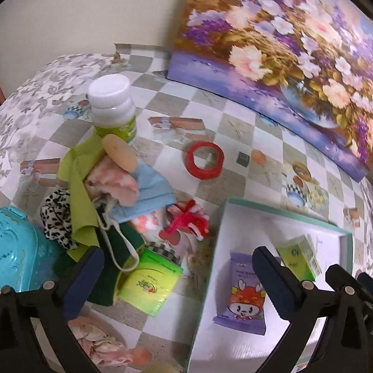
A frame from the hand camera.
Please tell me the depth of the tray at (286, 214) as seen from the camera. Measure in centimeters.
21.3cm

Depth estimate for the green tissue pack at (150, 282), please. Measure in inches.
6.1in

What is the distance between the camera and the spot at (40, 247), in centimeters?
10.5cm

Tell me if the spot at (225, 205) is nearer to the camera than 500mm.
Yes

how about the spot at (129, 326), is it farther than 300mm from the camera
No

